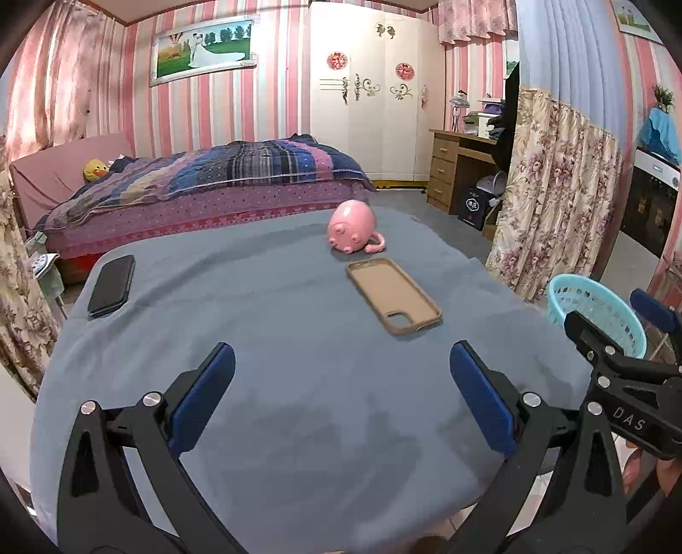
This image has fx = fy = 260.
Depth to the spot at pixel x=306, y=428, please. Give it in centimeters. 19.0 centimeters.
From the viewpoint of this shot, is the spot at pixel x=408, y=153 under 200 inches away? Yes.
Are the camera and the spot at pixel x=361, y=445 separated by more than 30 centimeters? No.
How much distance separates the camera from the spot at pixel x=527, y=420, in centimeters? 5.4 centimeters.
